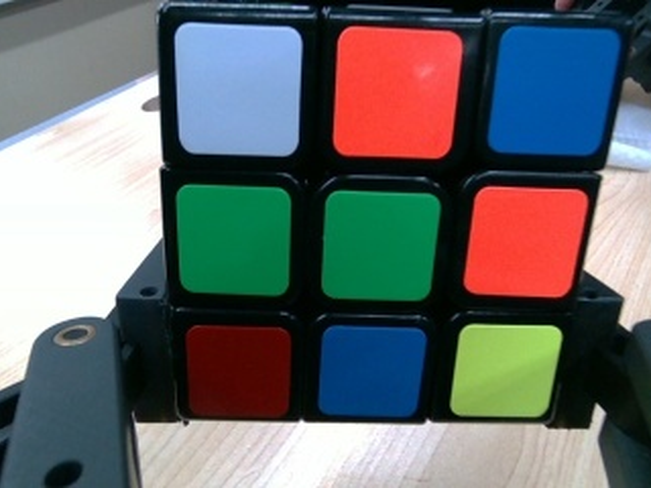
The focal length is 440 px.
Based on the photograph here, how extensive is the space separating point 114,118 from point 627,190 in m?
0.423

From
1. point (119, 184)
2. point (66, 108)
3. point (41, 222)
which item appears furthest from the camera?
point (66, 108)

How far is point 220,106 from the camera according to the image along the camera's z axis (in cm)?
6.2

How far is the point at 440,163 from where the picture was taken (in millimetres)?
65

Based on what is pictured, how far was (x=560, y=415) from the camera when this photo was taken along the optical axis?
0.080 meters

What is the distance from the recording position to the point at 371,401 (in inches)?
2.99

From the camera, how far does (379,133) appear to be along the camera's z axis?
0.064 metres

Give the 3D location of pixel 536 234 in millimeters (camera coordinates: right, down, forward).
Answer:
(32, -1, 69)

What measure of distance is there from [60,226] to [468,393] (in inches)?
11.51

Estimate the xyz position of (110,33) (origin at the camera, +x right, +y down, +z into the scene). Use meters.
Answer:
(-0.750, -0.736, 1.489)

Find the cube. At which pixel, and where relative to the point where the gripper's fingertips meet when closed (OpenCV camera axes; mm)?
(377,214), offset (5, -12, -46)

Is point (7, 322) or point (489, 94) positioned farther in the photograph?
point (7, 322)

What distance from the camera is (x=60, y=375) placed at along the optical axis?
60 mm

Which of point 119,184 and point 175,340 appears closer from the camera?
point 175,340

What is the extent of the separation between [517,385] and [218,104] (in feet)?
0.216

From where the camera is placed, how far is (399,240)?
0.069 meters

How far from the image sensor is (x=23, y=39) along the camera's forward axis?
1273mm

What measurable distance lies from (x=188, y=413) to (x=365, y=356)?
0.033 metres
